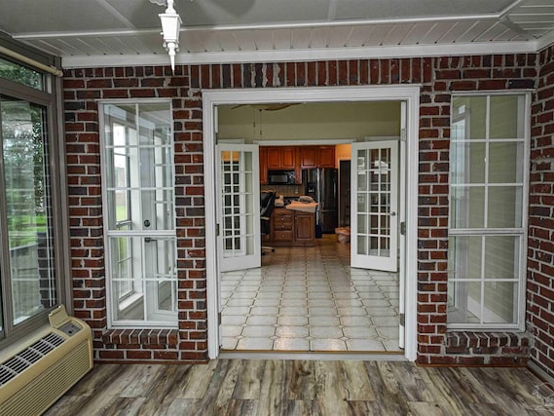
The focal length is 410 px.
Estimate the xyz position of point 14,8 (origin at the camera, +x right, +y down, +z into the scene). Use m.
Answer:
(-1.36, -1.03, 2.13)

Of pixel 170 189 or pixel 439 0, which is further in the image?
pixel 170 189

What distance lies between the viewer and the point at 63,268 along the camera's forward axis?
118 inches

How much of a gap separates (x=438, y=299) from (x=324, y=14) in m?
2.06

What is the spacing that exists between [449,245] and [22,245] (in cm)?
294

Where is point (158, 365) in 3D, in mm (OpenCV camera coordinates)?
(-879, 1167, 3048)

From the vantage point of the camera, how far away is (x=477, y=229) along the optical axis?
298 cm

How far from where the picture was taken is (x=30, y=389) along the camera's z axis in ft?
7.57

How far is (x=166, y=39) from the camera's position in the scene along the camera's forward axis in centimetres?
142

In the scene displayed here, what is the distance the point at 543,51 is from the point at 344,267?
4123mm

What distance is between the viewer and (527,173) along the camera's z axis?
2.92 m

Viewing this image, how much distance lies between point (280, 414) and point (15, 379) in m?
1.47

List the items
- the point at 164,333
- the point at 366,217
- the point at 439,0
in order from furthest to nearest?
the point at 366,217, the point at 164,333, the point at 439,0

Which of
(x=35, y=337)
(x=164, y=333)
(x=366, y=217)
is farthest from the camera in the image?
(x=366, y=217)

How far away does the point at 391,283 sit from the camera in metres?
5.29

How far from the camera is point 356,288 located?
200 inches

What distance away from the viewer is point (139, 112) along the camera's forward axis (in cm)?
307

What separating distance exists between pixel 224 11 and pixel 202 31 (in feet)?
1.08

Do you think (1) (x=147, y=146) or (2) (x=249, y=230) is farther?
(2) (x=249, y=230)

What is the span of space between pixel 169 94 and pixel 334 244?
600 cm

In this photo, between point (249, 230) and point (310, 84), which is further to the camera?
point (249, 230)

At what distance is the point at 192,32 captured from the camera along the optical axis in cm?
249

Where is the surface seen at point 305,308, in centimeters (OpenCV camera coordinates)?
(30, 106, 436)
